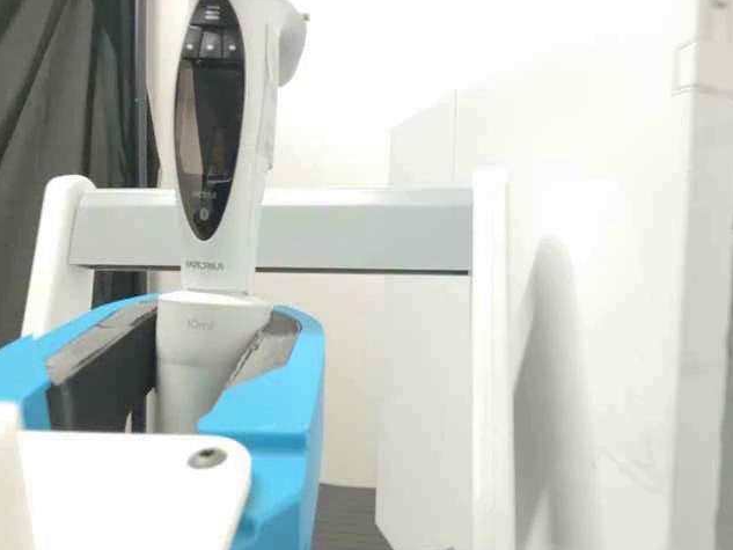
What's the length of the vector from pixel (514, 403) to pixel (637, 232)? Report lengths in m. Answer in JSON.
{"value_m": 0.145}
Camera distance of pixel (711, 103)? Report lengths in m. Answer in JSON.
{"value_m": 0.223}
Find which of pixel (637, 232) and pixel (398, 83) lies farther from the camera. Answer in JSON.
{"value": "pixel (398, 83)"}
